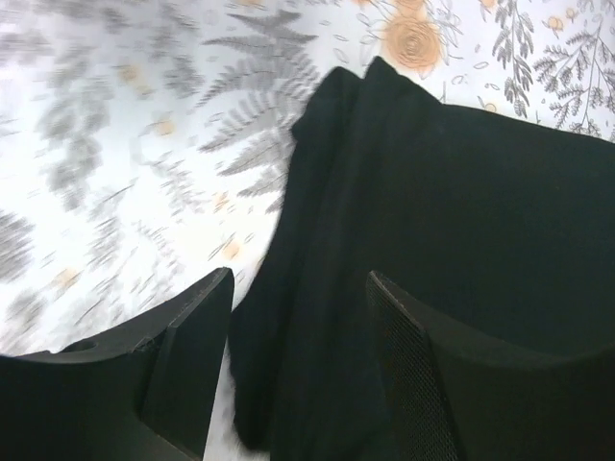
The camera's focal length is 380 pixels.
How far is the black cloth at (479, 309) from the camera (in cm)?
25.7
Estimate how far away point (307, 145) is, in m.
0.244
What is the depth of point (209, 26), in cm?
24.8
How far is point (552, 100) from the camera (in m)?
0.294
